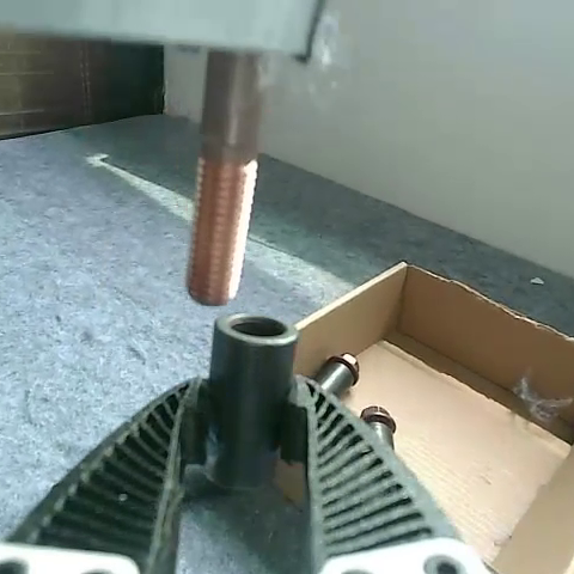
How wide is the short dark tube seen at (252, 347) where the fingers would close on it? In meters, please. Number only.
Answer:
0.015
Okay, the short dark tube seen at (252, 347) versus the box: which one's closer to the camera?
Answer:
short dark tube
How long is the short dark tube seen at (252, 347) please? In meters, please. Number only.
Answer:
0.036
